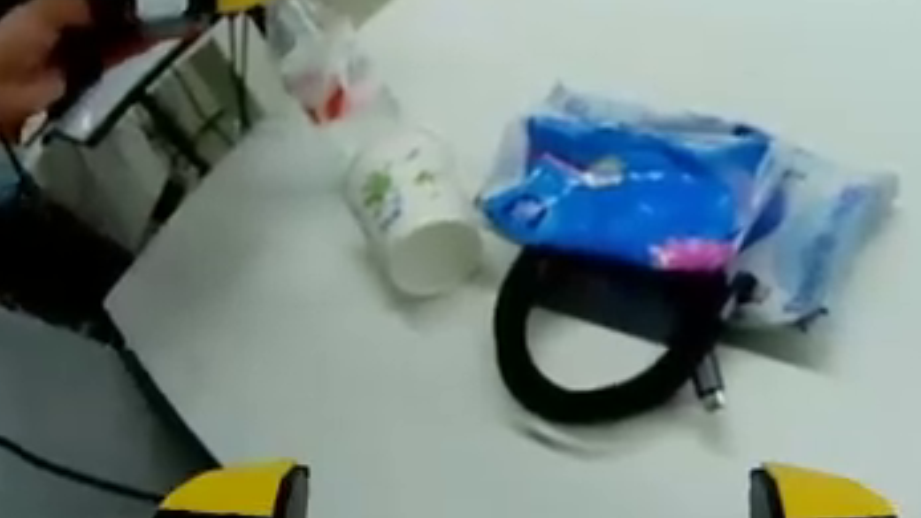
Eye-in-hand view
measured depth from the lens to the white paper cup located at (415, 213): 0.290 m
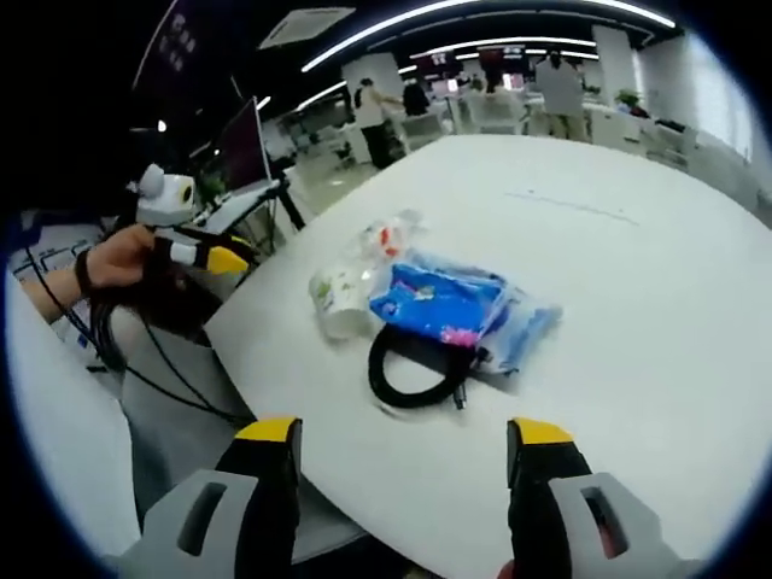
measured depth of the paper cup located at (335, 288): 0.303 m
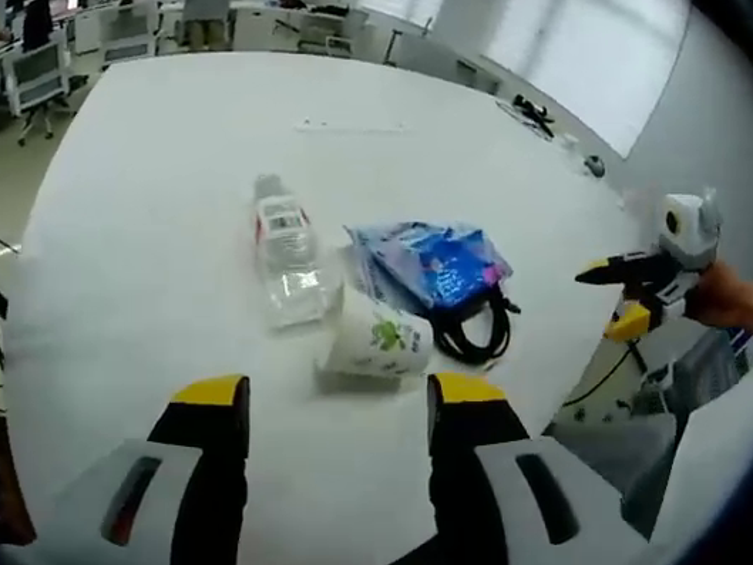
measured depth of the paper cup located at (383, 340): 0.219 m
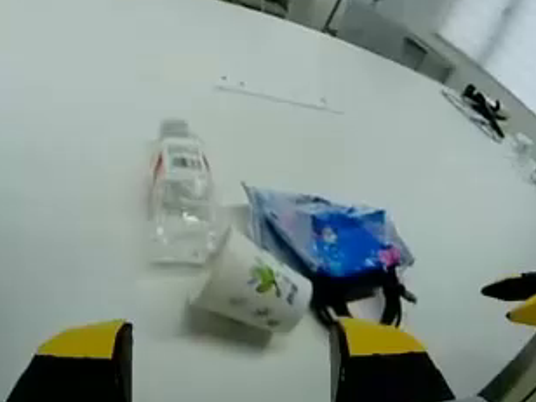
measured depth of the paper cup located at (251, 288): 0.266 m
